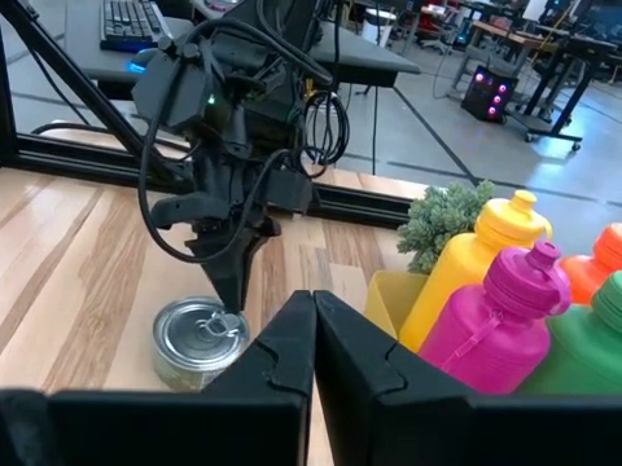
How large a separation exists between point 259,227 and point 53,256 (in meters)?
0.23

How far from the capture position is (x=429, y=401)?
0.04m

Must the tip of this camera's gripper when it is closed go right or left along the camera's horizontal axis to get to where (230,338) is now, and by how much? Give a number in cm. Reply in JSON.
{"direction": "left", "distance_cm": 7.3}

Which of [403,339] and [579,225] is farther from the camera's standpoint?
[579,225]

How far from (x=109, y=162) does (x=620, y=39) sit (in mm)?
4924

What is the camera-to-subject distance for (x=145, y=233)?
1.645ft

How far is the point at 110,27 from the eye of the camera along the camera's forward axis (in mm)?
890

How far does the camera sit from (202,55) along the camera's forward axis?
317mm

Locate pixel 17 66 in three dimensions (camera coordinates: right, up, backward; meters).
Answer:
(-2.217, 1.260, -2.975)

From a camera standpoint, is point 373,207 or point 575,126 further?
point 575,126

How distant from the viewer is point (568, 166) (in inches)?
158.12

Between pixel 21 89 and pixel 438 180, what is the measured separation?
2962 millimetres

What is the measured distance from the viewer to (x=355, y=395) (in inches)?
2.71

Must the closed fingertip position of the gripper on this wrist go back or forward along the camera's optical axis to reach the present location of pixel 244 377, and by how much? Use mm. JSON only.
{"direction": "back", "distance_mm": 48}

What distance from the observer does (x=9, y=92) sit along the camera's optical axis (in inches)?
20.00

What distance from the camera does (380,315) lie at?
1.324ft

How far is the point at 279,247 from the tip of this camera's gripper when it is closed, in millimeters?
441

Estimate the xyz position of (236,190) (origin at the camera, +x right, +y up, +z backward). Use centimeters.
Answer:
(-6.6, 3.7, -36.7)

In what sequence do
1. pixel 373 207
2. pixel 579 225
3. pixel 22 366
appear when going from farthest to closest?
pixel 579 225 → pixel 373 207 → pixel 22 366

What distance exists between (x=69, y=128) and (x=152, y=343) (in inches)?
17.97

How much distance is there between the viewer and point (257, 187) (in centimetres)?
36.1

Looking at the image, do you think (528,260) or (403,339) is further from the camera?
(403,339)

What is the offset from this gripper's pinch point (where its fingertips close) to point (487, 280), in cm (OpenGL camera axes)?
(12.2, -1.4, -19.6)

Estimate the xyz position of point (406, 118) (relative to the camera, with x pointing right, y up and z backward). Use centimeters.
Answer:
(90.7, 110.8, -417.9)

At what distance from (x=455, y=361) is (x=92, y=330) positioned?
30.9cm

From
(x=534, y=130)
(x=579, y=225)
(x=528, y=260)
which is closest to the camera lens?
(x=528, y=260)

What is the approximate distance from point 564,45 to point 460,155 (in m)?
1.59
